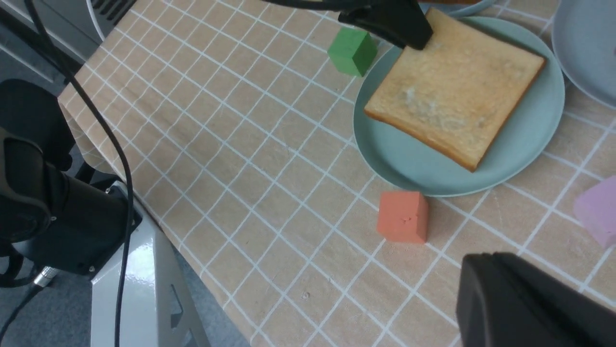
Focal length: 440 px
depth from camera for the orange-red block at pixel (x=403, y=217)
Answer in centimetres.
Roughly 36.4 centimetres
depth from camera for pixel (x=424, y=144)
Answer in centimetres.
Roughly 41.7 centimetres
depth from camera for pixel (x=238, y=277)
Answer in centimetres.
Roughly 44.7 centimetres
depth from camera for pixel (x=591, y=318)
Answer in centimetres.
Roughly 8.3 centimetres
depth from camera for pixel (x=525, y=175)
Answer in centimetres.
Roughly 36.8 centimetres
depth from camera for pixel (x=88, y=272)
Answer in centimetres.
Roughly 52.3 centimetres
